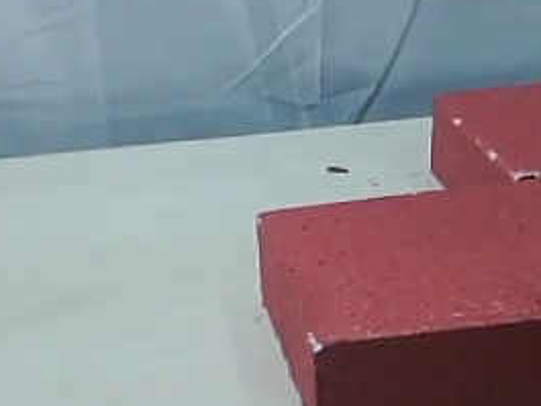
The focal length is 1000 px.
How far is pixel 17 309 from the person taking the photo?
1.678 feet

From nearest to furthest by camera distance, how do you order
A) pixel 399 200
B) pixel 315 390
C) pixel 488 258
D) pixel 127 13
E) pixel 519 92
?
pixel 315 390
pixel 488 258
pixel 399 200
pixel 519 92
pixel 127 13

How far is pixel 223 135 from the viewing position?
77.8cm

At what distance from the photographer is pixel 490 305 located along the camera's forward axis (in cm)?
41.1

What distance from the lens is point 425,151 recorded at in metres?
0.676

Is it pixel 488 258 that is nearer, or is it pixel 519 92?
pixel 488 258

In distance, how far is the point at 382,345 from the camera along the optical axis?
1.292 feet

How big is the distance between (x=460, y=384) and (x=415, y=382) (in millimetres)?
18

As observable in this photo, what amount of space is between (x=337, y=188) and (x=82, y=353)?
0.220m

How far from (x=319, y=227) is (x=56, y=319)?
14.2 cm

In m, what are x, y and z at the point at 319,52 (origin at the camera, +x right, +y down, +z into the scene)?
(0.035, -0.111, 0.762)

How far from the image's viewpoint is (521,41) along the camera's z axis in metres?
0.785

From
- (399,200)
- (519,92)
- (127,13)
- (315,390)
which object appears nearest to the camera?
(315,390)

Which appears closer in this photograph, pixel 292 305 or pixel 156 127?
pixel 292 305

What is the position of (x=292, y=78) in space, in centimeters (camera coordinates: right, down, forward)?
(1.6, -9.3, 76.8)

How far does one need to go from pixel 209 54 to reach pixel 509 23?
0.722 ft

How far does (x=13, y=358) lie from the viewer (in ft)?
1.548

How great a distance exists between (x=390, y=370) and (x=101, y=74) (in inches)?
16.33

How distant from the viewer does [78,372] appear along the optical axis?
46.1cm

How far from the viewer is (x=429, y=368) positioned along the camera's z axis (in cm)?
40.2

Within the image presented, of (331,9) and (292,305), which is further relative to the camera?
(331,9)

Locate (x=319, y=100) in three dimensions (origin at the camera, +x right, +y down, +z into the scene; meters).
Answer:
(0.036, -0.077, 0.778)

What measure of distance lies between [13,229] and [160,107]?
20.2 centimetres
